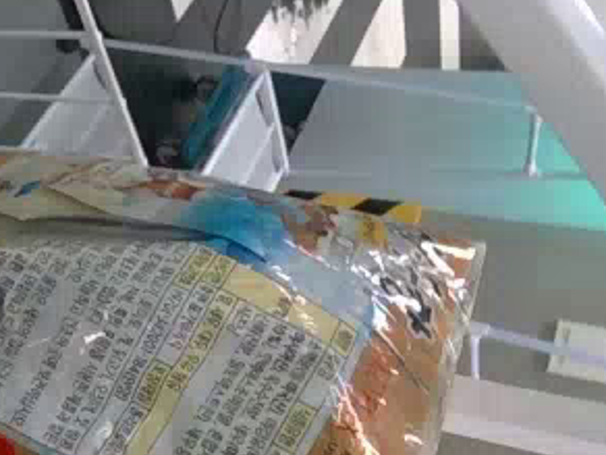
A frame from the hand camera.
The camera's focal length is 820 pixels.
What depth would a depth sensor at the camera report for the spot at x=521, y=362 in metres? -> About 1.50 metres from the camera.
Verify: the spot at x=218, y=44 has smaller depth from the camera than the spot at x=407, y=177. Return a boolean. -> False
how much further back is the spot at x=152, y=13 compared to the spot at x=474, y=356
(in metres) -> It's 0.75 metres deeper.
